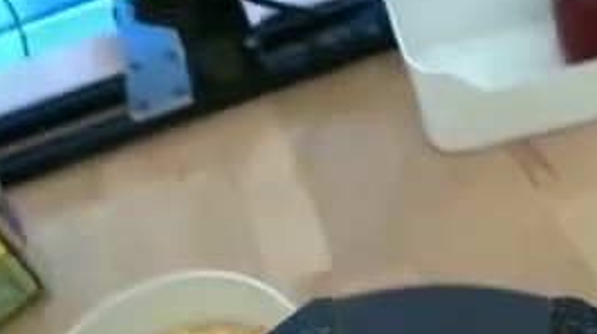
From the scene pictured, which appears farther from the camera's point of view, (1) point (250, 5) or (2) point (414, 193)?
(1) point (250, 5)

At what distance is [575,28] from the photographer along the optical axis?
0.49 metres

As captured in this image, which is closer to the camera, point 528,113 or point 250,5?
point 528,113

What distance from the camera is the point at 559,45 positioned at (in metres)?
0.51

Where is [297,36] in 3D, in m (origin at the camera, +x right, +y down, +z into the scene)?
(0.001, -0.109, 0.621)

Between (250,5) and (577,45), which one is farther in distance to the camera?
(250,5)

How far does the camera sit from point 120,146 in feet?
1.98

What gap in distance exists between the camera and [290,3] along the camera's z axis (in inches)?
24.97

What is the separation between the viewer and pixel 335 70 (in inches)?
23.84

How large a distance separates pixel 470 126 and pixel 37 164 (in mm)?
340

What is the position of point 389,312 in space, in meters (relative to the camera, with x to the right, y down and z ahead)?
(0.055, 0.087, 0.428)

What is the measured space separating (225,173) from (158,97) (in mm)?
96

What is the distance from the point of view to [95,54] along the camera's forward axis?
0.69 m

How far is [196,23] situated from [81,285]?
0.21 metres

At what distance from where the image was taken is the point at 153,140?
59.9 centimetres

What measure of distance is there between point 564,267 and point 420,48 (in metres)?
0.23

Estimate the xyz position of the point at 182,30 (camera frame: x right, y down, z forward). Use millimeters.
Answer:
(-84, -101, 556)

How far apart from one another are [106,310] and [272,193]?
0.545 feet

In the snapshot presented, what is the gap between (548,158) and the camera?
48.4cm

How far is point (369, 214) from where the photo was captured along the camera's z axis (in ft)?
1.60

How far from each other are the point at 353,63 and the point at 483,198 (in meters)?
0.19
